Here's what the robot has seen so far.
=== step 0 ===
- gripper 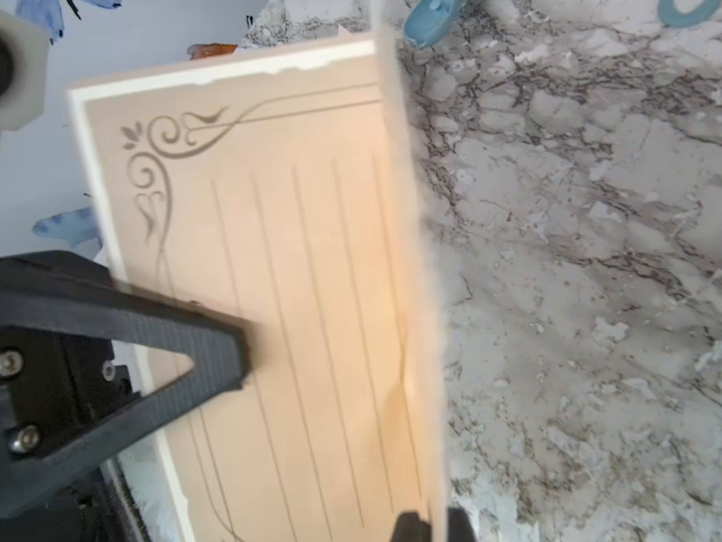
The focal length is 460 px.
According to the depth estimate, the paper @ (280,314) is 12.7 centimeters from the camera.
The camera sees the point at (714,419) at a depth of 17.0 centimeters.
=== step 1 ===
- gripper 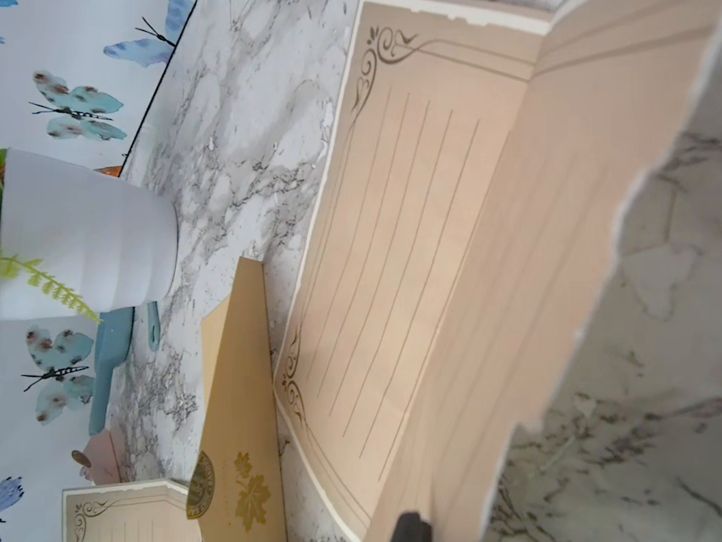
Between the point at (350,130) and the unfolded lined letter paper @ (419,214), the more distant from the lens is the point at (350,130).
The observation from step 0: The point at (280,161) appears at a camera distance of 12.4 centimeters.
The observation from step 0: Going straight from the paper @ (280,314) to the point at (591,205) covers 18.4 centimeters.
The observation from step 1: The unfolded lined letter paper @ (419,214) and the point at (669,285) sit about 8.5 centimeters from each other.
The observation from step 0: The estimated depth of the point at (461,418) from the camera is 23.2 centimeters.
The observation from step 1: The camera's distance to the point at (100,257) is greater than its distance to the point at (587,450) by 28.0 centimeters.
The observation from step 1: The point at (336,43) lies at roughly 22.2 centimeters from the camera.
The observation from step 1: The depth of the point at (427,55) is 16.2 centimeters.
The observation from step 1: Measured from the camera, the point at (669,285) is 9.3 centimeters away.
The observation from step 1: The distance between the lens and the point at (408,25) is 17.3 centimeters.
